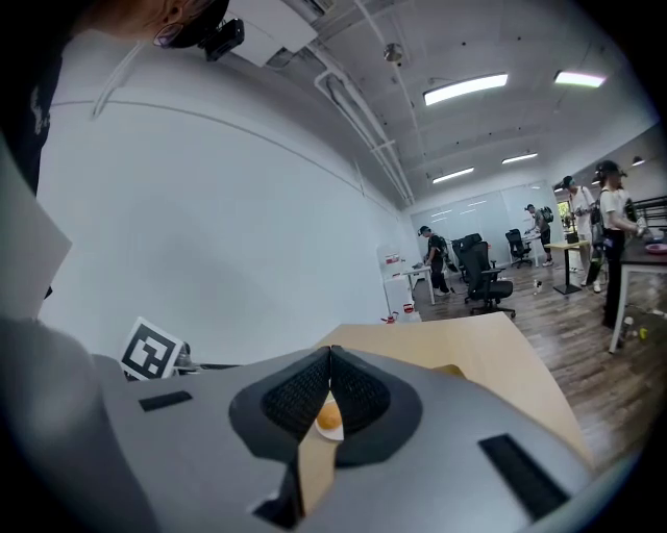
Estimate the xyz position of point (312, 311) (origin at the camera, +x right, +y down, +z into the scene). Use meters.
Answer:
(-0.119, 0.255, 0.871)

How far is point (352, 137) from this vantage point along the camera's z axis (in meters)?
2.243

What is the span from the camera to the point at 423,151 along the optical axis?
3025mm

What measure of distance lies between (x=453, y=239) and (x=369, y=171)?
3059 mm

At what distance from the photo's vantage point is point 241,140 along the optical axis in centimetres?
64.7

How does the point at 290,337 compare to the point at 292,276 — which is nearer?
the point at 290,337

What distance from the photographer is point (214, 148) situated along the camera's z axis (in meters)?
0.524

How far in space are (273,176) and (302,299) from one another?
72.9cm

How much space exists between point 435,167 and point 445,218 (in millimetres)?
1468

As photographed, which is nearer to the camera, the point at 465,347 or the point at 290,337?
the point at 465,347

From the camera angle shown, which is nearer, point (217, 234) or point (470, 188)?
point (217, 234)

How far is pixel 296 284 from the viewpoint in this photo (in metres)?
0.821

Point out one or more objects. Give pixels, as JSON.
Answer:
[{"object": "bun", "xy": [327, 419]}]

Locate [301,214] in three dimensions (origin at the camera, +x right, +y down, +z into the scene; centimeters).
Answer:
(-19.8, -33.1, 95.5)

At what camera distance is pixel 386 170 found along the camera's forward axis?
2.367 metres

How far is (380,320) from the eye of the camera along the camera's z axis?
1662 mm

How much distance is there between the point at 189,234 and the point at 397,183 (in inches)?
137.71

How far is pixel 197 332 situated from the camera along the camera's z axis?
1.328 ft
